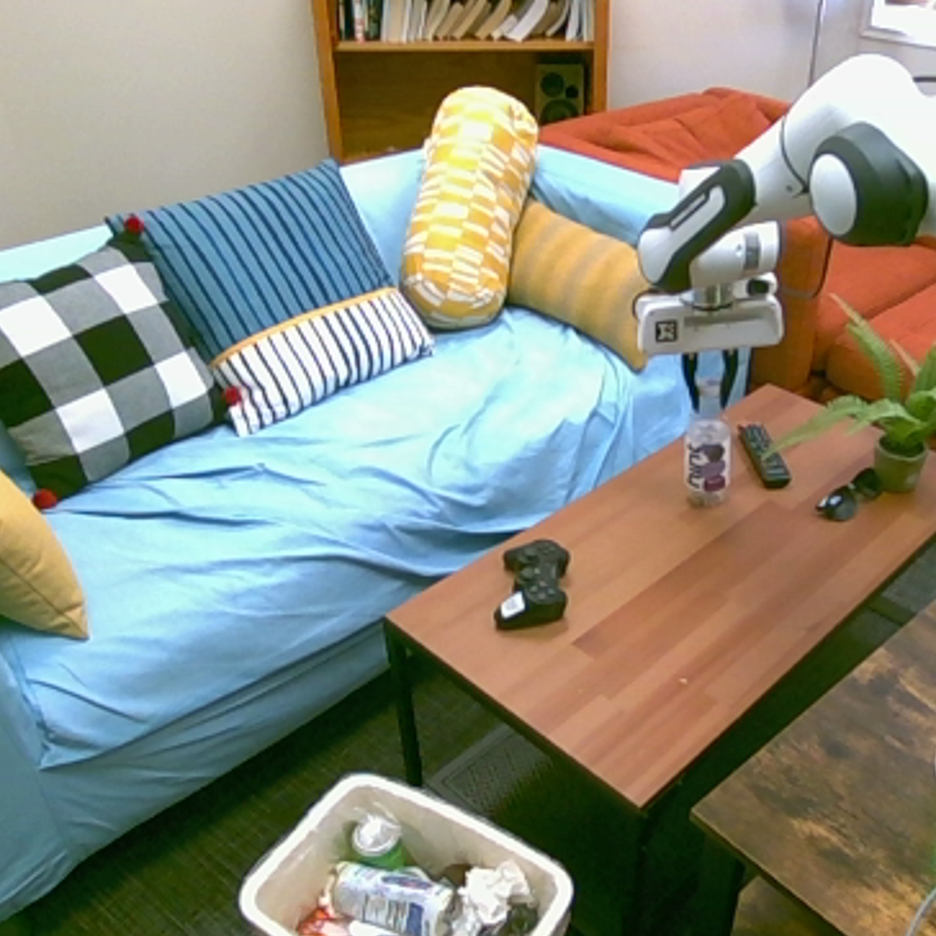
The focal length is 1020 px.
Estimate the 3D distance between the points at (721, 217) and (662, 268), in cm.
13.5
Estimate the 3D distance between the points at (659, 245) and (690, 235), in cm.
6.1
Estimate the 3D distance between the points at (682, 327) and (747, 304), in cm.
9.1
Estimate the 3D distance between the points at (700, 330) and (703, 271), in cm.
19.1
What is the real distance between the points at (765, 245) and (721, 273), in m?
0.062
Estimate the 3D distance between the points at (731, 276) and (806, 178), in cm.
24.1
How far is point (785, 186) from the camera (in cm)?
102.4
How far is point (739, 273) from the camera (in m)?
1.235
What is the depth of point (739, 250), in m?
1.212
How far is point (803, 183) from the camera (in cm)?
100.8
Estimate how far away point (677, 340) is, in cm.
139.8
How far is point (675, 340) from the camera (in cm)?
139.7
